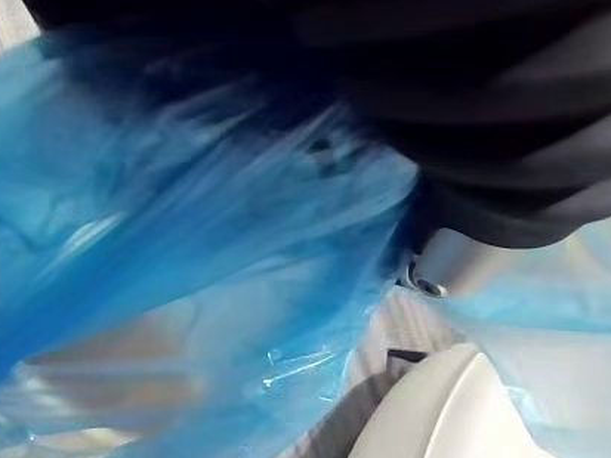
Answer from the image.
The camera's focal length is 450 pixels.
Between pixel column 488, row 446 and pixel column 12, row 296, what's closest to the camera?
pixel column 12, row 296
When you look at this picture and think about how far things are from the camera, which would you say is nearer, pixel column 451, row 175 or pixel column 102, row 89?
pixel column 451, row 175
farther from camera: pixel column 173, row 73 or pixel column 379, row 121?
pixel column 173, row 73
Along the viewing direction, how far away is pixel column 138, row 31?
roughly 89 mm
